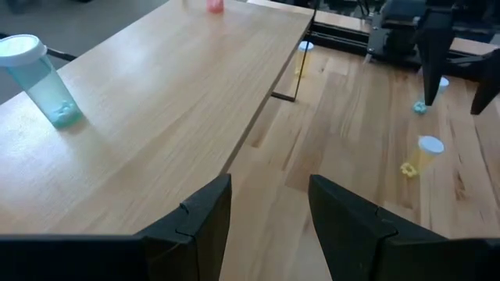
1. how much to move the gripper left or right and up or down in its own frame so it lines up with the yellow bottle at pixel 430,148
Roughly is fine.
Right 21 centimeters and down 6 centimeters
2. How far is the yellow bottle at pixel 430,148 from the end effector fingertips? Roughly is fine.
About 28 centimeters
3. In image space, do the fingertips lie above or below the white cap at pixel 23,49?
Below
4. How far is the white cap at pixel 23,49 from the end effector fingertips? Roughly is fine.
About 18 centimeters
